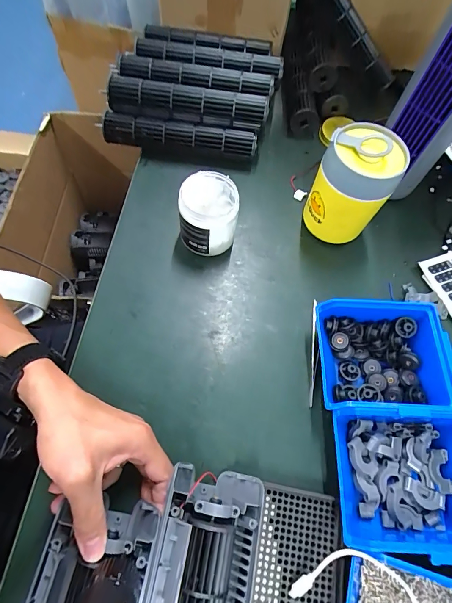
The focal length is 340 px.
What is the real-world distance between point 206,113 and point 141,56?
14.9 cm

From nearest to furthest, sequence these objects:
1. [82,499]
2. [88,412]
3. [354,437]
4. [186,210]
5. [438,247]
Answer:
[82,499], [88,412], [354,437], [186,210], [438,247]

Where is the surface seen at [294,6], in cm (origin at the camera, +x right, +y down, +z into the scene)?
(14.4, -61.7, 70.9)

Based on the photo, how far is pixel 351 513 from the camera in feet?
1.128

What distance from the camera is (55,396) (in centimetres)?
29.1

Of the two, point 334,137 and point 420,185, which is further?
point 420,185

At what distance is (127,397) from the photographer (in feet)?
1.223

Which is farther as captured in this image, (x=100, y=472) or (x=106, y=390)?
(x=106, y=390)

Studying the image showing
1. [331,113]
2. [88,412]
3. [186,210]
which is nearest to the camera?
[88,412]

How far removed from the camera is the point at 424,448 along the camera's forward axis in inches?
13.85

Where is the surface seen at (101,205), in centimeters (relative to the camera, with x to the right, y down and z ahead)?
(-43.3, -33.4, 117.6)

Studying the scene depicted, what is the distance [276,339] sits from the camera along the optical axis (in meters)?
0.426

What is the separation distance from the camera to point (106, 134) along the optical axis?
511 millimetres

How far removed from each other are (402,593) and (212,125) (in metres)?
0.593

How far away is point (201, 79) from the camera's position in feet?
1.653

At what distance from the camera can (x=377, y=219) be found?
510 mm

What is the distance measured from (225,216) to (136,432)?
0.262m

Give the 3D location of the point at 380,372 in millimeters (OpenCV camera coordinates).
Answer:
(178, 82, 391)

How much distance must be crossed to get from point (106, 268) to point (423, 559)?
0.442 meters

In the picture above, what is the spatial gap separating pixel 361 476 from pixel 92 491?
255 mm

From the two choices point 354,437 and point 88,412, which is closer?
point 88,412

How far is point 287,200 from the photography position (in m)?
0.525

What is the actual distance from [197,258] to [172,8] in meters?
0.503
